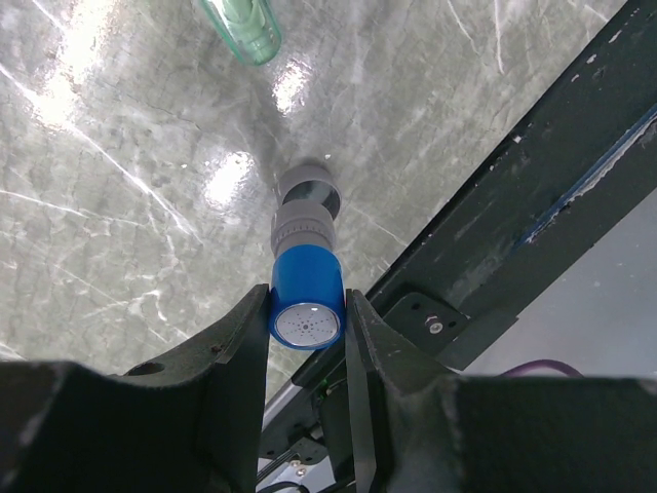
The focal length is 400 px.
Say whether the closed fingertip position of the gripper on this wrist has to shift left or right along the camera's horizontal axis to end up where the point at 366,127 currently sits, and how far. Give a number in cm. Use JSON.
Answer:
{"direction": "right", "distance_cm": 2.6}

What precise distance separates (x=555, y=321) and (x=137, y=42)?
0.351m

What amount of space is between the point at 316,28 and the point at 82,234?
0.151 meters

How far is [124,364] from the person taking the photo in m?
0.257

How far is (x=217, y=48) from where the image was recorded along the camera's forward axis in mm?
169

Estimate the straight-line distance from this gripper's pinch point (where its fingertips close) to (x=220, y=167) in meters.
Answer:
0.089

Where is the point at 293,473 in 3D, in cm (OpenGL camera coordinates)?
(-3.2, -21.0, -37.2)

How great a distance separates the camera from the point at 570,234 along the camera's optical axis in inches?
10.82

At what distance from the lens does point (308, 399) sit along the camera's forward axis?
0.308 metres

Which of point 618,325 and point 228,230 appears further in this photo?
point 618,325

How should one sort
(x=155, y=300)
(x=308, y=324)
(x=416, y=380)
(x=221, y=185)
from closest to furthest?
(x=416, y=380) < (x=308, y=324) < (x=221, y=185) < (x=155, y=300)

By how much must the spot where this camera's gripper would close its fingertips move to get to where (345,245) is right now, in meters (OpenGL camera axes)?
(0.017, 0.020, -0.095)

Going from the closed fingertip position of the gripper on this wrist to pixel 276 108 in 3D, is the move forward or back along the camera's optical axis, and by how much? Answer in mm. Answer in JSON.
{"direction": "forward", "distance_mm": 39}

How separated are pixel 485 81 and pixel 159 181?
0.171 metres

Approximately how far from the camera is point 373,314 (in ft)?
0.373

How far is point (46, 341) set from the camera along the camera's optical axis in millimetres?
233

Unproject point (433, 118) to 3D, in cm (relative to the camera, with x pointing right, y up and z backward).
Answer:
(5.6, 6.8, -21.0)

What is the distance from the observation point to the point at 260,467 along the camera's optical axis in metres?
0.345

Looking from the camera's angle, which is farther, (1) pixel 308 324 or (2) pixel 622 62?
(2) pixel 622 62

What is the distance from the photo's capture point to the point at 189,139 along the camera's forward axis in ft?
0.614

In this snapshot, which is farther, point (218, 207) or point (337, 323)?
point (218, 207)

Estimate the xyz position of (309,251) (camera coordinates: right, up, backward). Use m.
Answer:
(-0.007, -0.001, -0.152)

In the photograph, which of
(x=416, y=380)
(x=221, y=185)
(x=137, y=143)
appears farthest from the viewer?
(x=221, y=185)

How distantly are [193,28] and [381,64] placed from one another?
0.275 feet

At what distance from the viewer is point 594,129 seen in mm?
235

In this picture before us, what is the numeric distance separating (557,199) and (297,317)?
209 millimetres

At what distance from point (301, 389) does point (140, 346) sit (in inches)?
4.88
